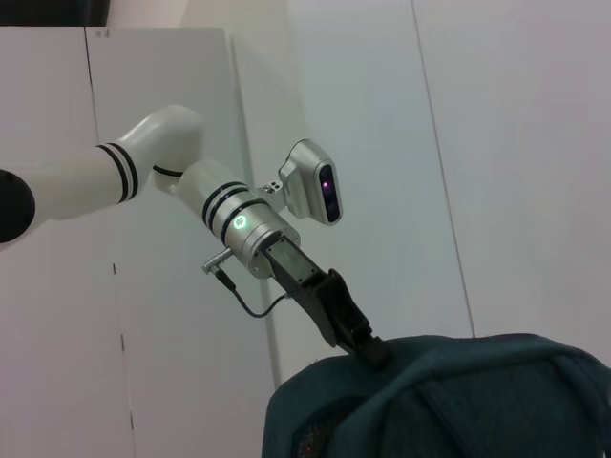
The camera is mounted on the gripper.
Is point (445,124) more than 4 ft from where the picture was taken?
no
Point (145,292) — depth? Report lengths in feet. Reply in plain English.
I'd say 4.7 ft.
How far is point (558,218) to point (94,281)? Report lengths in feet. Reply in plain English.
I'd say 3.7 ft.
